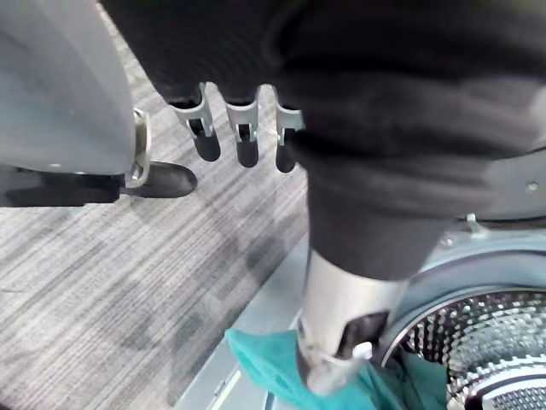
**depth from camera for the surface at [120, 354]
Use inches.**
16.8 in

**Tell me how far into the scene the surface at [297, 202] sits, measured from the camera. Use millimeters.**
609 mm

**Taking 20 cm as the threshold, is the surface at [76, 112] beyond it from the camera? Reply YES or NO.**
NO

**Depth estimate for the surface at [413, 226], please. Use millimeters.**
56 mm

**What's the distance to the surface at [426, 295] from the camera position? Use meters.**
0.356 m

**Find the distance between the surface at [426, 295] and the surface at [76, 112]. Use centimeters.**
41.3 cm

